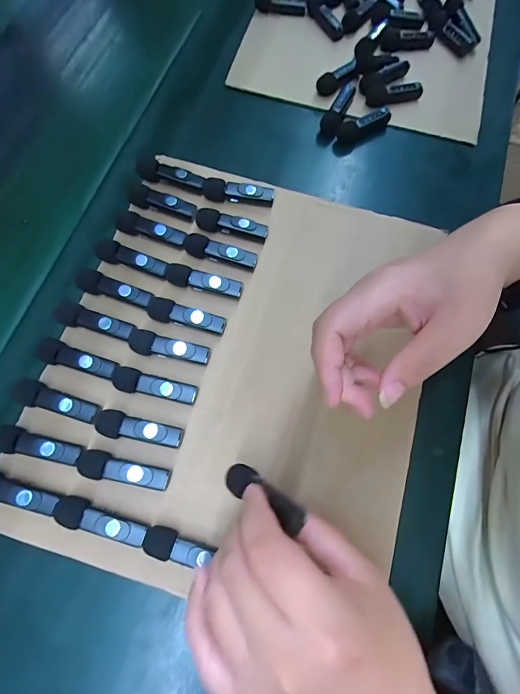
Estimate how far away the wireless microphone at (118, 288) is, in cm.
29.9
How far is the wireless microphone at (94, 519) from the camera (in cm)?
24.7
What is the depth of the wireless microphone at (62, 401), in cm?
27.2
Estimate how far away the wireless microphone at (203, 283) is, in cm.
30.4
